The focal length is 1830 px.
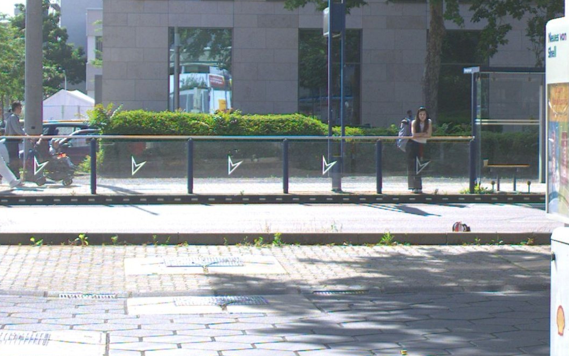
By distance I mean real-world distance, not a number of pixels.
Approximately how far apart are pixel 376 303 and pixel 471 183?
2175 cm

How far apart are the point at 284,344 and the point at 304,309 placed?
7.87ft

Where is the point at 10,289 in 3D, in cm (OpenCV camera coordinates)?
(-243, 98, 1641)

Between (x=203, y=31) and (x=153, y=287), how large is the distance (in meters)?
54.6

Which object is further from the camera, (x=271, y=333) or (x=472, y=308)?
(x=472, y=308)

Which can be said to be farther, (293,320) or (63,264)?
(63,264)

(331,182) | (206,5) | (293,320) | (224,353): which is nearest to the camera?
(224,353)

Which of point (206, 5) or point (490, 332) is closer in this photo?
point (490, 332)

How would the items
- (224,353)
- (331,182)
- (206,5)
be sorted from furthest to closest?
1. (206,5)
2. (331,182)
3. (224,353)

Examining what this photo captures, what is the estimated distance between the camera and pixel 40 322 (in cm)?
1411

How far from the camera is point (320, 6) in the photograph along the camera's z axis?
70840 millimetres

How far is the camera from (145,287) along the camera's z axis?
55.2 ft

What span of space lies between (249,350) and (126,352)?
2.66 feet

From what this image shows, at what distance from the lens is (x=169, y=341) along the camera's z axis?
1289 cm

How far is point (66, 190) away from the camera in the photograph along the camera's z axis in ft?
112

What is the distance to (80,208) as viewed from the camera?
32737 mm

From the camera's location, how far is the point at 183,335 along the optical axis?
1313 cm

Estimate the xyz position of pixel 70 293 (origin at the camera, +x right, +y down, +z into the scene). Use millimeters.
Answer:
(-1893, 1013, 16398)

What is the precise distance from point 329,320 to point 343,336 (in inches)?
41.1

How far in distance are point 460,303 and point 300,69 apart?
55.7 metres

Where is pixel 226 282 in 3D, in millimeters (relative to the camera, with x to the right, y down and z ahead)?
(-541, 966, 17249)

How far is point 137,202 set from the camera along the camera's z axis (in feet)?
111

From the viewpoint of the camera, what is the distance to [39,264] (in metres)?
18.4
